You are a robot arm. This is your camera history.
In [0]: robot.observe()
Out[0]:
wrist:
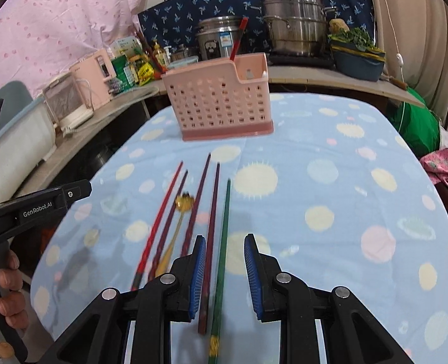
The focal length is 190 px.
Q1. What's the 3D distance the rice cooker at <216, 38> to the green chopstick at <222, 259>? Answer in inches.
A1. 35.9 in.

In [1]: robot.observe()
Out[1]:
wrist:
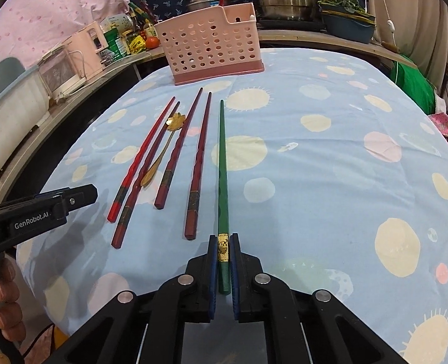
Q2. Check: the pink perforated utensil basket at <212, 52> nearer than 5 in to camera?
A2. No.

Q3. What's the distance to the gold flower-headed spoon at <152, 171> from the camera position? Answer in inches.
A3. 7.4 in.

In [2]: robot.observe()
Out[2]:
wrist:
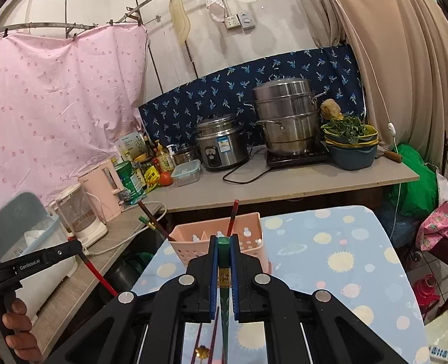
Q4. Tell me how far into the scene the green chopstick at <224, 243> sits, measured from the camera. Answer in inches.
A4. 4.1 in.

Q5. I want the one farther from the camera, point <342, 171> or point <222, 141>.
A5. Point <222, 141>.

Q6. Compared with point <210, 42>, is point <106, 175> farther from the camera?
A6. No.

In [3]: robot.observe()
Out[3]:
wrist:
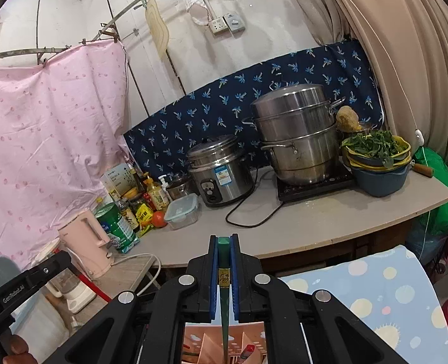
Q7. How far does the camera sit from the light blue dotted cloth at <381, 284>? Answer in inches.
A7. 10.3 in.

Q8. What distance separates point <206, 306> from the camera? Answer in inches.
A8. 2.4 in.

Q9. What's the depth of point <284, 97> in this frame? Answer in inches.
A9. 20.2 in.

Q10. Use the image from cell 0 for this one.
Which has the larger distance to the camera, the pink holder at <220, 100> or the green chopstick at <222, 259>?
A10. The pink holder.

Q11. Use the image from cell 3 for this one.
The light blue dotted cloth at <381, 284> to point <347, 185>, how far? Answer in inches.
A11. 14.8 in.

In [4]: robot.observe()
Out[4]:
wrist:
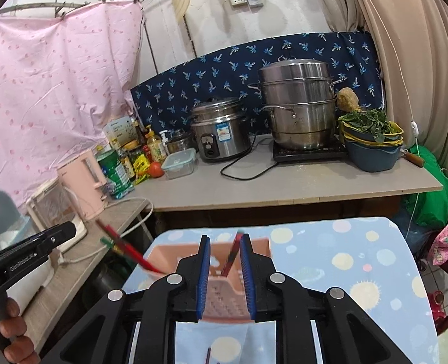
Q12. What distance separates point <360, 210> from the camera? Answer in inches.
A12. 23.0 in.

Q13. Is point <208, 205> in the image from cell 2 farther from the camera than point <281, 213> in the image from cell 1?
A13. Yes.

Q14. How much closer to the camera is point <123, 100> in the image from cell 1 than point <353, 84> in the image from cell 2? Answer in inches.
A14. 15.0 in.

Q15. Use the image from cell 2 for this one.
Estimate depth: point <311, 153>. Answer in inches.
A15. 30.1 in.

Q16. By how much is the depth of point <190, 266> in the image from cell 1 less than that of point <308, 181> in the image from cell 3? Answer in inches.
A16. 20.8 in.

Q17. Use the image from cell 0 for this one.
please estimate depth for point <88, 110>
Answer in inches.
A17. 22.7 in.

